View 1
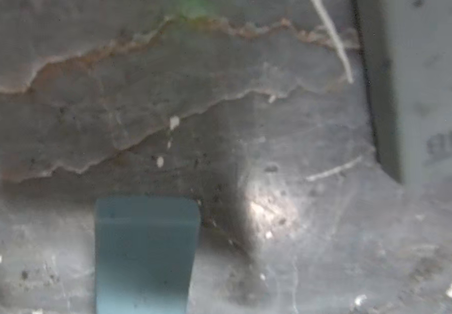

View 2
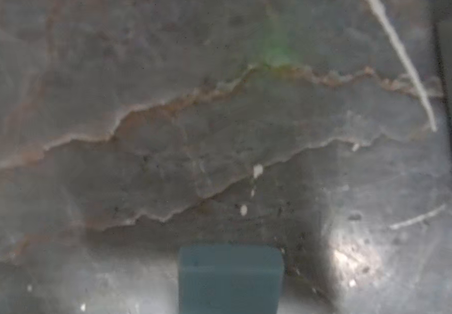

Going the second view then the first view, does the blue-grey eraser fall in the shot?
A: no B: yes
A

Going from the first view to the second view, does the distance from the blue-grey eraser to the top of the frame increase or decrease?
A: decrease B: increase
B

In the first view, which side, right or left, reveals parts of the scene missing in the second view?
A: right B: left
A

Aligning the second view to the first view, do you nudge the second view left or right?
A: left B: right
A

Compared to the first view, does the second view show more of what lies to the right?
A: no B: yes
A

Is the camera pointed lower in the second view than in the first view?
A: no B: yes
A

